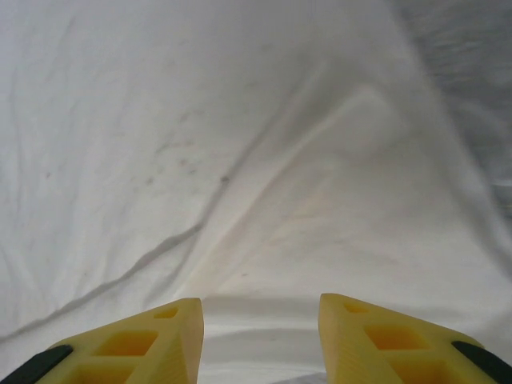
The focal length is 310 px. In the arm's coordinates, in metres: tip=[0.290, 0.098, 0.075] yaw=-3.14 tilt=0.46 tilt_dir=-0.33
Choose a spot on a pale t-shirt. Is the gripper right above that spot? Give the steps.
Pale t-shirt: at (239, 144)
Going straight down, the gripper lands at: (315, 232)
Offset right in the image ≈ -0.037 m
Offset up in the image ≈ 0.040 m
Image right, in the arm's axes = (cos(yaw), sin(yaw)) = (cos(-3.14), sin(-3.14)) = (-1.000, -0.002)
Image up, in the arm's axes = (-sin(yaw), cos(yaw)) = (0.002, -1.000)
Move = offset right × image right + offset up × image up = -0.037 × (-1.000, -0.002) + 0.040 × (0.002, -1.000) = (0.037, -0.040) m
New position = tip + move = (0.290, 0.098) + (0.037, -0.040) = (0.327, 0.058) m
Distance to move = √(0.037² + (-0.040)²) = 0.054 m
Lined up (within 0.02 m)? 0.054 ≥ 0.02, so no
